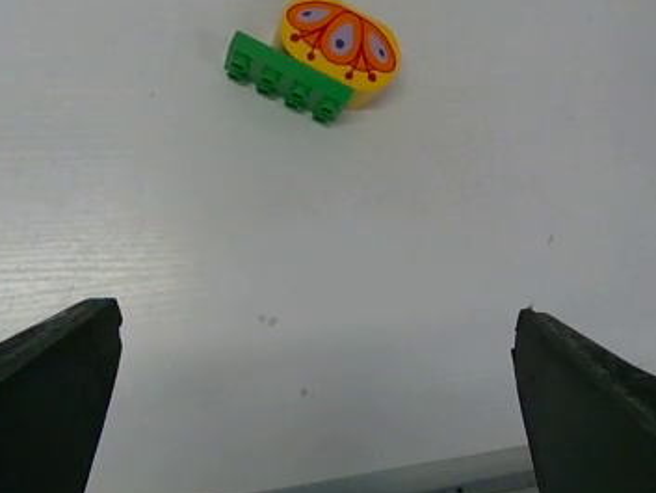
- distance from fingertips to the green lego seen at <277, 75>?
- 23.1 centimetres
